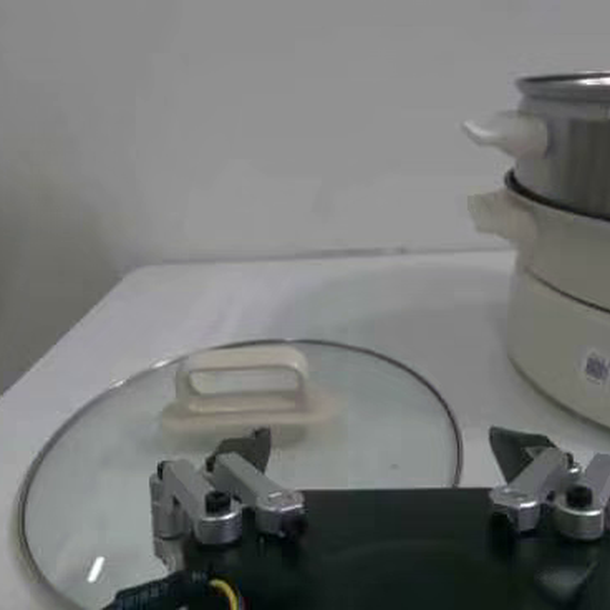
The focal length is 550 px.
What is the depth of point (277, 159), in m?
0.68
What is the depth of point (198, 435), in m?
0.39
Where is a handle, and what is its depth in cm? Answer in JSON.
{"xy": [511, 130], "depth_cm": 35.6}
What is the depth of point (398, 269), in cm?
67.2
